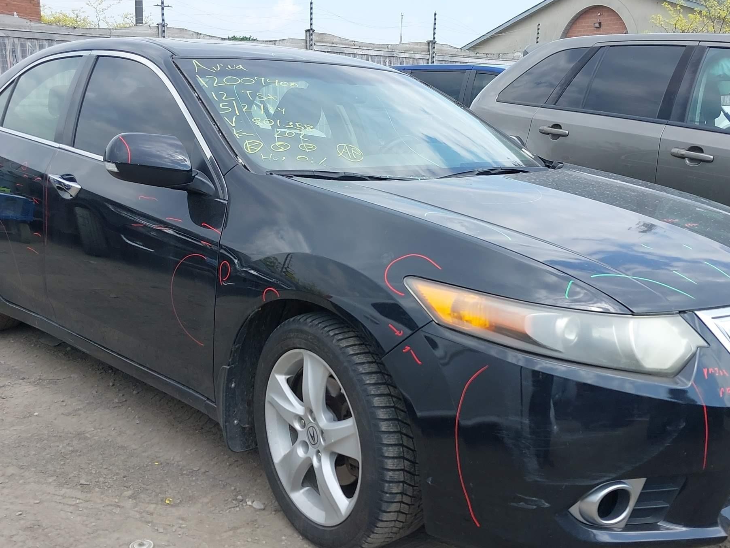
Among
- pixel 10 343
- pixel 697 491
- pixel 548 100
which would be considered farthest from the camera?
pixel 548 100

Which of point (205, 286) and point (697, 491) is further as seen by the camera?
point (205, 286)

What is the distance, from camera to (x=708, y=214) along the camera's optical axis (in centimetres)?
306

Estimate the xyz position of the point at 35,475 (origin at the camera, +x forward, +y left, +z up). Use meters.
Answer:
(3.16, 1.24, -0.76)

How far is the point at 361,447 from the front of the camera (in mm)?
2394

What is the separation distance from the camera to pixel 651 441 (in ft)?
6.85

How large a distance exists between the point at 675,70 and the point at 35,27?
13.9 m

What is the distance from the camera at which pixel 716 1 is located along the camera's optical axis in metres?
21.7

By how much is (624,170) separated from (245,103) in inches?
103

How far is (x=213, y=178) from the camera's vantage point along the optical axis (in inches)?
117

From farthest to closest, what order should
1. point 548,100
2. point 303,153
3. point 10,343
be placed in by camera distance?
point 548,100, point 10,343, point 303,153

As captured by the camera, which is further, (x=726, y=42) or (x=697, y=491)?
(x=726, y=42)

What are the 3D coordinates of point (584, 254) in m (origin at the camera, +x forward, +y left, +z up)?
(2.36, -0.63, 0.05)

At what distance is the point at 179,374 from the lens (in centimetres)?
314

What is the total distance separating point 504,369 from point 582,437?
0.26 m

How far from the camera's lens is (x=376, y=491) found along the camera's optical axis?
2.36 metres

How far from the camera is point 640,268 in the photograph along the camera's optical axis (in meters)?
2.33

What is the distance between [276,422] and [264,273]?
51cm

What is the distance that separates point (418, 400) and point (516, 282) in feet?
1.36

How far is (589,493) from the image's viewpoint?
6.98ft

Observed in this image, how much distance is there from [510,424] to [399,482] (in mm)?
410

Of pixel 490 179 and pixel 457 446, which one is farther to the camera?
pixel 490 179

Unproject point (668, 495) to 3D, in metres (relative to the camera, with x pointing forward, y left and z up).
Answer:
(2.18, -0.81, -0.59)
